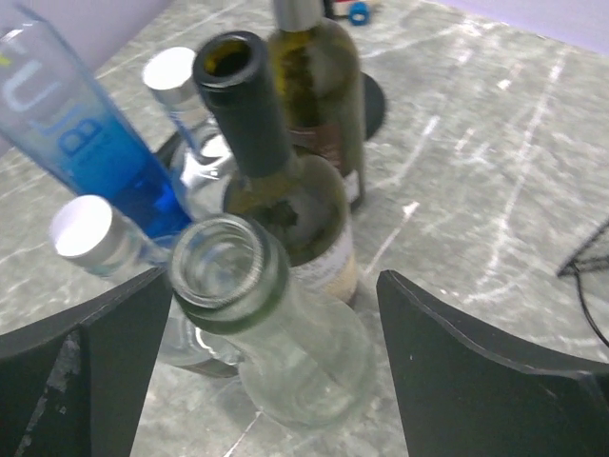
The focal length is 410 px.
Q1. Compared with the point at (94, 328), is the point at (377, 78) farther from the camera? (yes/no)
A1. yes

Q2. camera distance: the point at (318, 437) less than the point at (263, 249)? (yes/no)
A2. no

Q3. As seen in the photo, which lies farther from the camera: the point at (105, 331) or the point at (371, 23)?
A3. the point at (371, 23)

